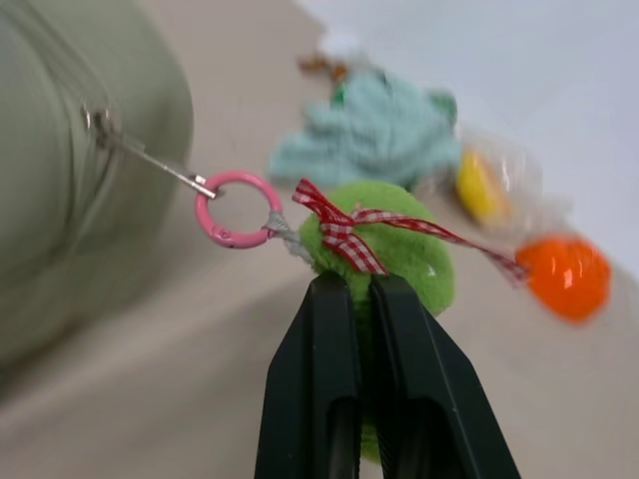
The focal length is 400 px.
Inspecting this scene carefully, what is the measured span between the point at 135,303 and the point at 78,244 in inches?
3.33

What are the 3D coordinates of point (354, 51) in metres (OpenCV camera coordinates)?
(0.056, -0.260, 0.545)

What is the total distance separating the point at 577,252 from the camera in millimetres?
425

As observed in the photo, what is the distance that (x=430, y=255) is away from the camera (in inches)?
4.44

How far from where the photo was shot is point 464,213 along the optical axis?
447 mm

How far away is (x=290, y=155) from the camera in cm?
35.4

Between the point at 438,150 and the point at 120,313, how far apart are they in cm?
32.5

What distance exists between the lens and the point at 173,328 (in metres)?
0.214

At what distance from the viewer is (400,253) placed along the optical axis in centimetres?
10.8

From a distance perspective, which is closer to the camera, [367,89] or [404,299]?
[404,299]

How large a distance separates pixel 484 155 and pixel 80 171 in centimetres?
38.8

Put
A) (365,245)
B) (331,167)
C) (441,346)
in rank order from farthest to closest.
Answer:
(331,167) → (365,245) → (441,346)

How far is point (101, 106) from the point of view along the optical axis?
0.409ft

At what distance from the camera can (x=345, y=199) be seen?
0.110 m

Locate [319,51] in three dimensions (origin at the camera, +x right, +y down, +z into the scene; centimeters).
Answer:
(0.7, -25.6, 53.7)

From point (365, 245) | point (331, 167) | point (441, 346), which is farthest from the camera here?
point (331, 167)

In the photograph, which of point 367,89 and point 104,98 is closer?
point 104,98

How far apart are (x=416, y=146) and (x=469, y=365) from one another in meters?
0.343

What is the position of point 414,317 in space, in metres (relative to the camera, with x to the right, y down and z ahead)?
(0.019, 0.015, 0.073)

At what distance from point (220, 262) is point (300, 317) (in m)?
0.186

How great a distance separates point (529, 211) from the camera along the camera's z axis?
0.455 meters

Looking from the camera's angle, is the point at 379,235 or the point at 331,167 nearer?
the point at 379,235

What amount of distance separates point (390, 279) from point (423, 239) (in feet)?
0.097
